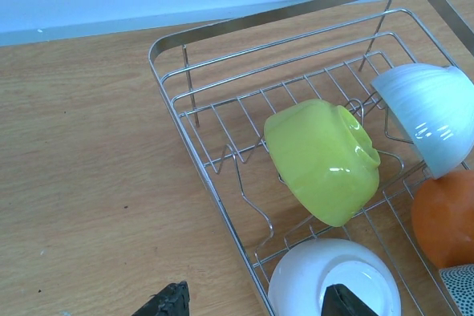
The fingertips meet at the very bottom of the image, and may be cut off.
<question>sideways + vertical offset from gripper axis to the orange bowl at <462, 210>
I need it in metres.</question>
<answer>It's 0.188 metres to the right and 0.069 metres down in the gripper's frame.</answer>
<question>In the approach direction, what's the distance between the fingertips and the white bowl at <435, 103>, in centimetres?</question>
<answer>Approx. 19.7 centimetres.</answer>
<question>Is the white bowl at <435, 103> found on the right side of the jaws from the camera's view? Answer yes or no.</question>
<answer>yes</answer>
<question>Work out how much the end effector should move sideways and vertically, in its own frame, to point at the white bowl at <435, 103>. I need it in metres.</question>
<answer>The alignment correction needed for the white bowl at <435, 103> in the gripper's own frame is 0.148 metres to the right and 0.023 metres up.</answer>
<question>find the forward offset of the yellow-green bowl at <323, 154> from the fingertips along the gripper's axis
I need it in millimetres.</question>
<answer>145 millimetres more.</answer>
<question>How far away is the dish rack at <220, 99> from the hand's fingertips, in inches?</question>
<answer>Estimated at 12.3 inches.</answer>
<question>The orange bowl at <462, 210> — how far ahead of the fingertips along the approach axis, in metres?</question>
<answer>Around 0.181 metres to go.</answer>
